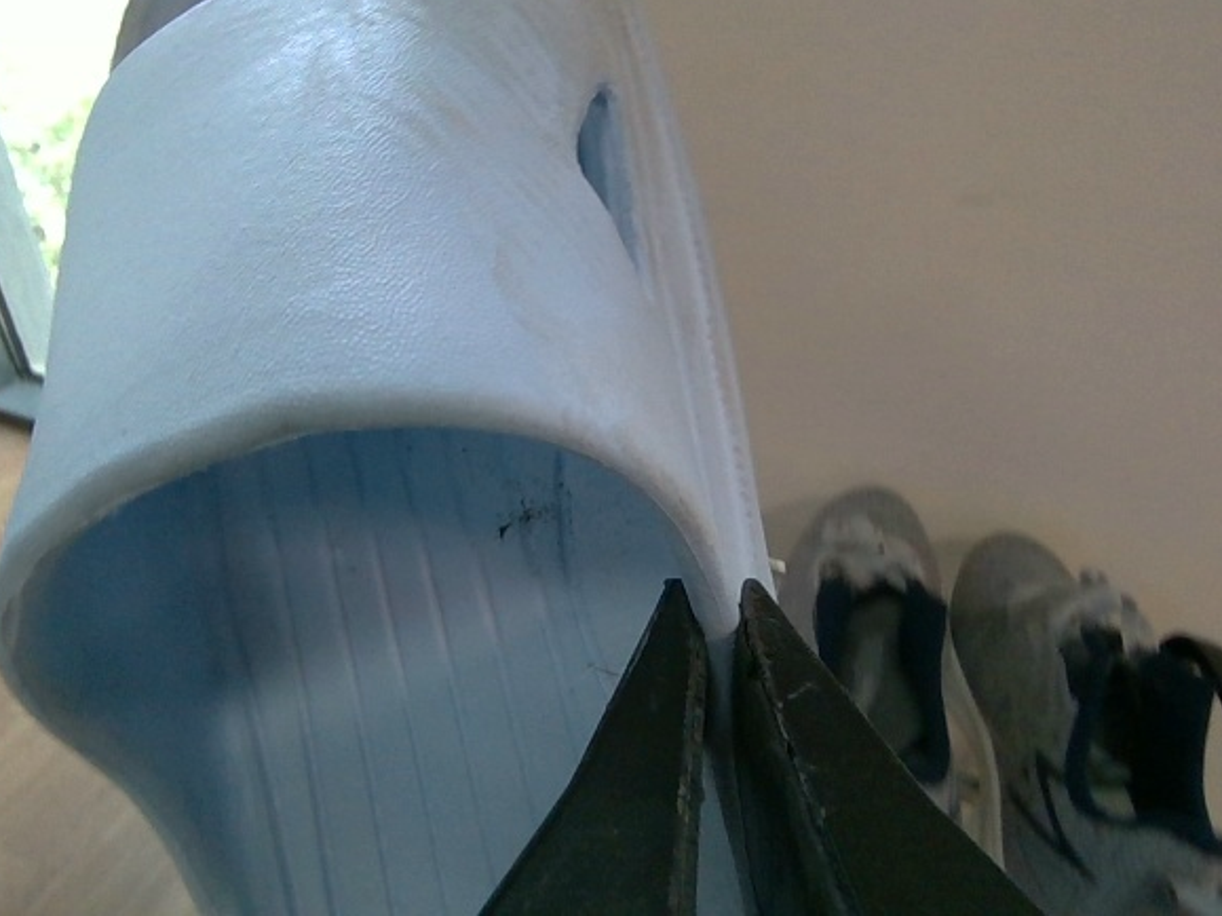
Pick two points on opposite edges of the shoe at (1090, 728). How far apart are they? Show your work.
Real span ≈ 9.1 cm
Endpoints: (994, 751), (1212, 701)
Span in the image = √((1212 − 994)² + (751 − 701)²) = 224 px
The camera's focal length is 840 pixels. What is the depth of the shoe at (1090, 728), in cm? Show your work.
Distance = focal length × real span / span in the image = 840 × 9.1 / 224 = 34.1 cm
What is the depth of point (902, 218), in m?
0.438
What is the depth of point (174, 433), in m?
0.069
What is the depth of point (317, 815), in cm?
13.3
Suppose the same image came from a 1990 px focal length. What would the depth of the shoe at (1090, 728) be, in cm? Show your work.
Distance = focal length × real span / span in the image = 1990 × 9.1 / 224 = 80.8 cm
